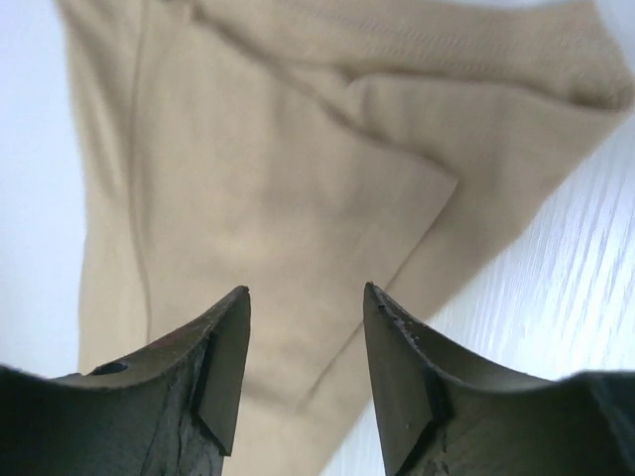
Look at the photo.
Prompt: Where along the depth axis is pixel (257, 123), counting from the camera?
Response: 201 millimetres.

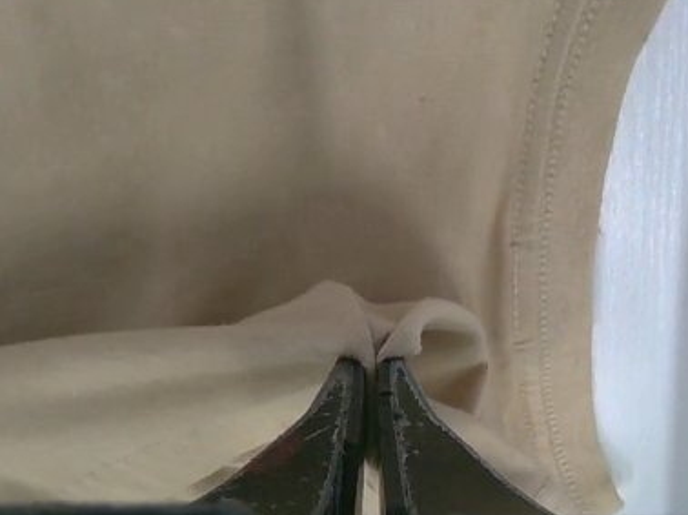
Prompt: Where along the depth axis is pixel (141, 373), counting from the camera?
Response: 174 millimetres.

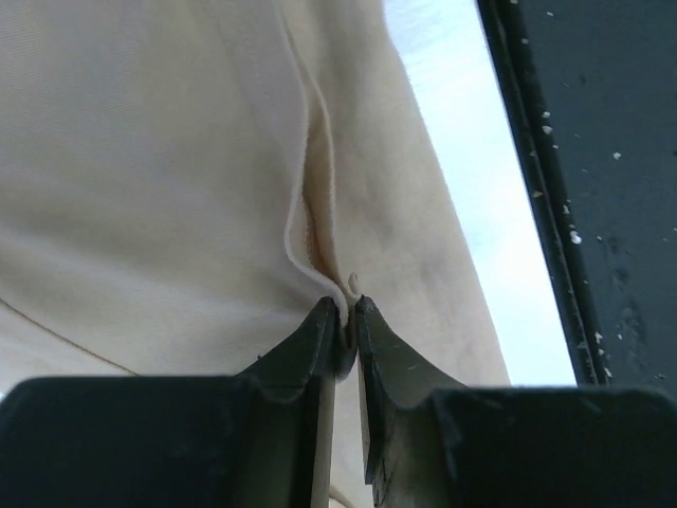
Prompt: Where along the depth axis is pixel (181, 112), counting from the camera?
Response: 139 millimetres.

